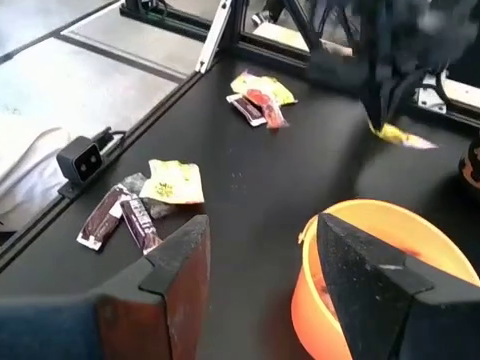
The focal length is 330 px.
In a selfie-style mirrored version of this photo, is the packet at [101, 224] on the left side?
no
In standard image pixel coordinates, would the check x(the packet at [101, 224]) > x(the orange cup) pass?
no
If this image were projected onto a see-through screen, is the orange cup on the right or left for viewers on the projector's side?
right
